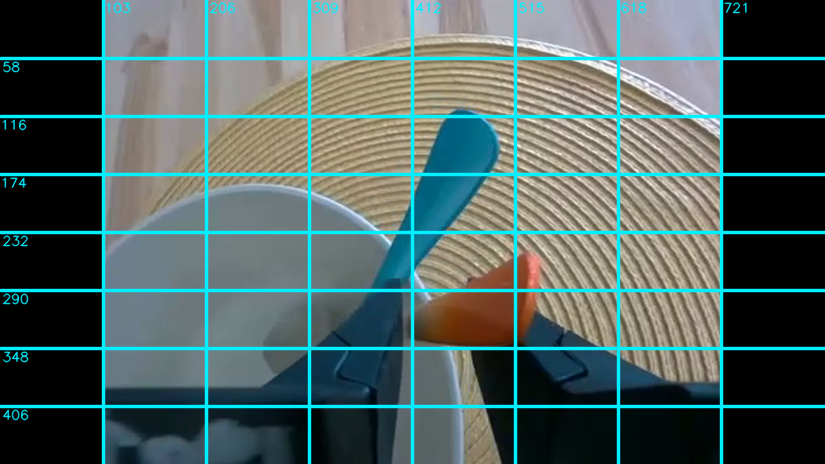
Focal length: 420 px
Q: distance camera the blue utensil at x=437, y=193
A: About 11.7 cm.
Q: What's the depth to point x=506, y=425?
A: It's about 8.1 cm away.
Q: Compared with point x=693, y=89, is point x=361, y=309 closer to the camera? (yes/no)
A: Yes
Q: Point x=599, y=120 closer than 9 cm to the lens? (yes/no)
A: No
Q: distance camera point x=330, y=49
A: Approximately 26.5 cm.
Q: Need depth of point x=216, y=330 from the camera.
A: It's 20.6 cm away.
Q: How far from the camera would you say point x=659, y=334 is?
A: Roughly 17.4 cm from the viewpoint.
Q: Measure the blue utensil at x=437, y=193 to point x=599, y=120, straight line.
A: 13.3 cm or so.
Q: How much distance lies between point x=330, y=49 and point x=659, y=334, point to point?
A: Estimated: 23.9 cm.
